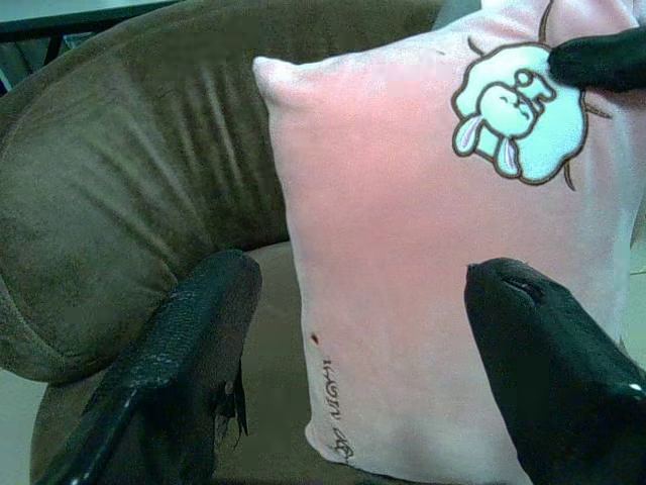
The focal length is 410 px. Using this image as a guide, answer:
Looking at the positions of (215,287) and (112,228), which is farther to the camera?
(112,228)

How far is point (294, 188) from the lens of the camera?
0.303 m

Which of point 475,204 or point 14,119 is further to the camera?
point 14,119

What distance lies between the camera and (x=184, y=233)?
64.4 cm

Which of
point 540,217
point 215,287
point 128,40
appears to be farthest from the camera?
point 128,40

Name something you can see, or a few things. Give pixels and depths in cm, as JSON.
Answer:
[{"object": "pink pillow", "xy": [424, 274], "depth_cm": 27.3}]

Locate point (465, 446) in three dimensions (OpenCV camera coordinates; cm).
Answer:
(10.2, 15.1, 30.4)

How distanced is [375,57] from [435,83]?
0.046 meters

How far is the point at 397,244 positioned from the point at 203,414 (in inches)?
8.55

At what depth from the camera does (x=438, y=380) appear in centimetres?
29.2

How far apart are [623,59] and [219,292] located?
0.272 metres

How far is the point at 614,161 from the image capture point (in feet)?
0.854

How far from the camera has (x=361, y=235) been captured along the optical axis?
280mm

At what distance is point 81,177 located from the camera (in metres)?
0.528

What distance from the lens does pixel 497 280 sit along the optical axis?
87 mm

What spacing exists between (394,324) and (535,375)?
0.731 ft

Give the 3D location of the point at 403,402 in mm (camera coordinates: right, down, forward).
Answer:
(56, 120, 309)

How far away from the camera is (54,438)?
0.502 meters
